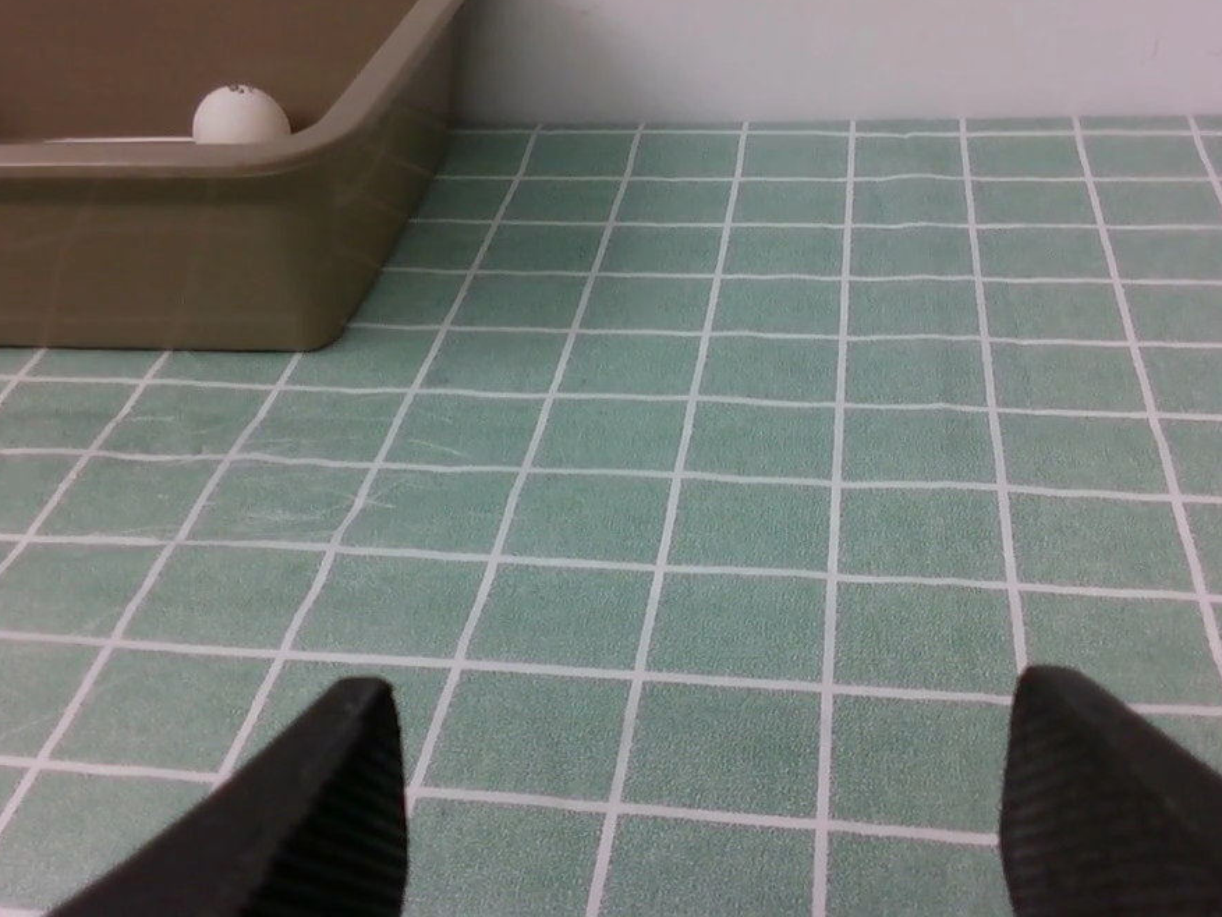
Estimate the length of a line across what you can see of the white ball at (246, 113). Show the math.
True span ≈ 3.7 cm
Endpoints: (194, 116), (283, 111)
Apparent span = sqrt((283 - 194)^2 + (116 - 111)^2) = 89 px
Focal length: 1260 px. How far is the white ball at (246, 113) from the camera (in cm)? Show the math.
Depth = focal length * true span / apparent span = 1260 * 3.7 / 89 = 52.4 cm
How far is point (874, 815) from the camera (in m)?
0.287
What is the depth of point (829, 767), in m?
0.298
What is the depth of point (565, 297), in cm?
47.4
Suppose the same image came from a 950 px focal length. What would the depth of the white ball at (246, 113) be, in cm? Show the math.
Depth = focal length * true span / apparent span = 950 * 3.7 / 89 = 39.5 cm
